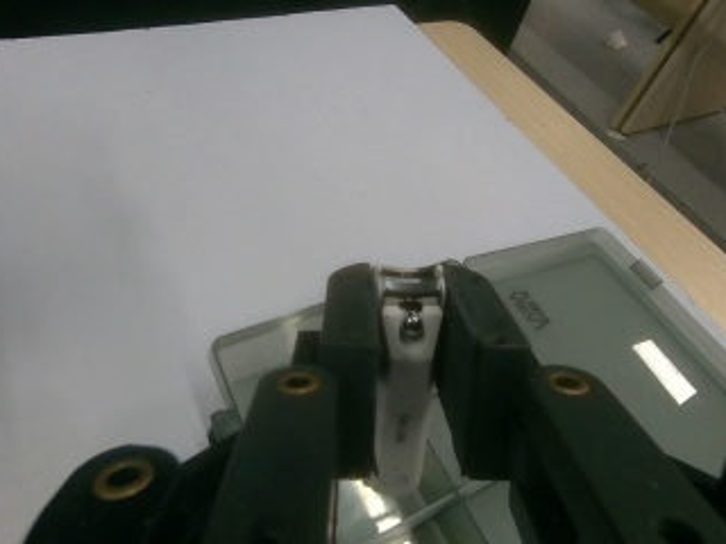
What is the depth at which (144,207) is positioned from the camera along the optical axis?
29.7 cm

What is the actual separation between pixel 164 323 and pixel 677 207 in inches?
61.08

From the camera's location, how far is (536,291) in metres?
0.29

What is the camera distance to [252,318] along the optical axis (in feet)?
0.86

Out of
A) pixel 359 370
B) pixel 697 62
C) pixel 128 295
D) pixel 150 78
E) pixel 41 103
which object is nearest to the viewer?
pixel 359 370

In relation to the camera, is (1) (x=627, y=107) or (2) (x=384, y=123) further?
(1) (x=627, y=107)

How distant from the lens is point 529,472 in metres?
0.07

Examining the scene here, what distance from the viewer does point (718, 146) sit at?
1648 millimetres

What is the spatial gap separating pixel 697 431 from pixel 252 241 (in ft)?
0.87

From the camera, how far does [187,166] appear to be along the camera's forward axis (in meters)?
0.32

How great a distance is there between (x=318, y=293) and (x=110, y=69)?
255mm

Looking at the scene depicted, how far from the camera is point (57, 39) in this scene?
0.38 meters

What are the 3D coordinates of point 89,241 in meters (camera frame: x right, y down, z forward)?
(-0.155, -0.017, 0.276)

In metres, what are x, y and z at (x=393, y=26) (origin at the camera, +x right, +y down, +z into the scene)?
(0.030, -0.241, 0.482)

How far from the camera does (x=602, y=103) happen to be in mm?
1691

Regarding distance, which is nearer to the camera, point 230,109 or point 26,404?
point 26,404

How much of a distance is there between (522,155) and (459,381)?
0.34 meters

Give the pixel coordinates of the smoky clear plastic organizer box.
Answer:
(604, 341)
